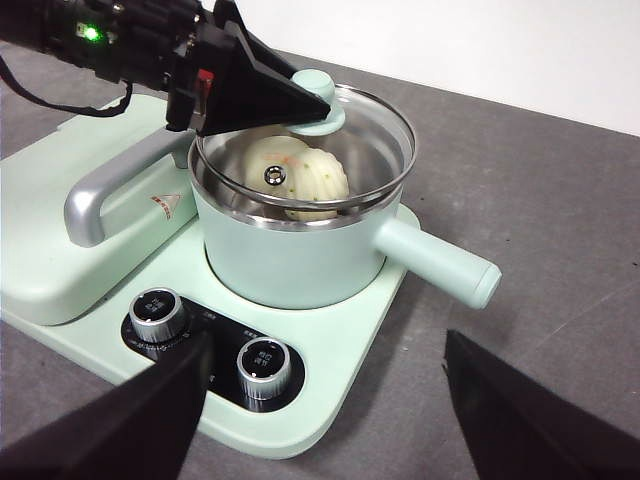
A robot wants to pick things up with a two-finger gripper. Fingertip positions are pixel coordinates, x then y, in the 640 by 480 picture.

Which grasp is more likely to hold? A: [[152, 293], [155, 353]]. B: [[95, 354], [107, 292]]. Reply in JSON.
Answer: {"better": "A", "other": "misses"}

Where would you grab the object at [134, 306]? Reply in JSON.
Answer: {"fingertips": [[146, 281], [177, 364]]}

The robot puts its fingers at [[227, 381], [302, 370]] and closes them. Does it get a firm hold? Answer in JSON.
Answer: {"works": true}

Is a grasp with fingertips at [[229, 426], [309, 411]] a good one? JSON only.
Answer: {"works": false, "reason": "misses"}

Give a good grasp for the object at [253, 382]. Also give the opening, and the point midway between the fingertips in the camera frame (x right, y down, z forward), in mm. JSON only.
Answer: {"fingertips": [[221, 377], [307, 368]], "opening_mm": 54, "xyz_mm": [-40, 86, 288]}

